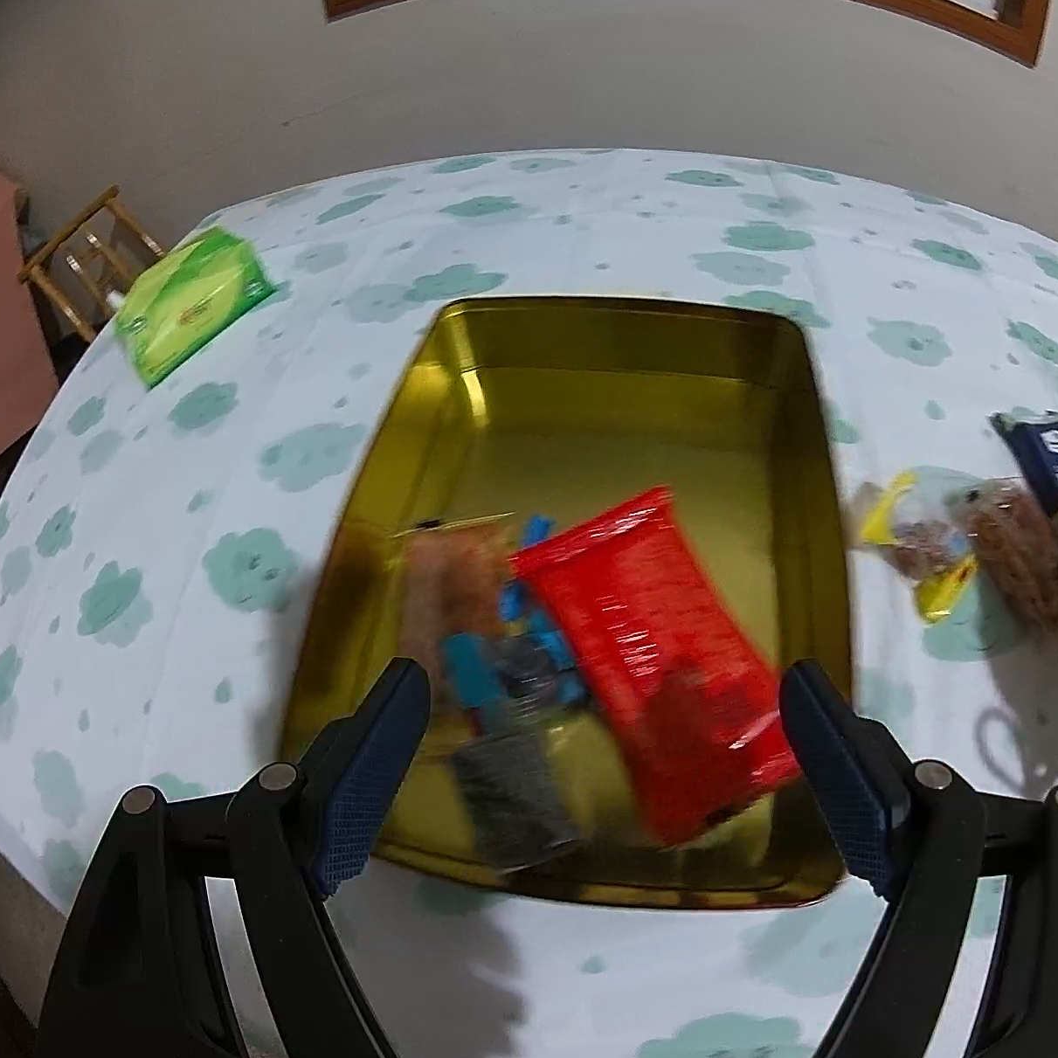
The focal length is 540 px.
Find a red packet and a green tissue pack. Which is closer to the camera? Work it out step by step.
Red packet: at (682, 688), depth ≈ 15.5 cm
Green tissue pack: at (202, 286), depth ≈ 29.3 cm
Depths: 15.5 < 29.3
Closer: red packet
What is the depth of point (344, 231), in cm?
38.9
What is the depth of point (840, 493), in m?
0.18
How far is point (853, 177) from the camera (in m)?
0.43
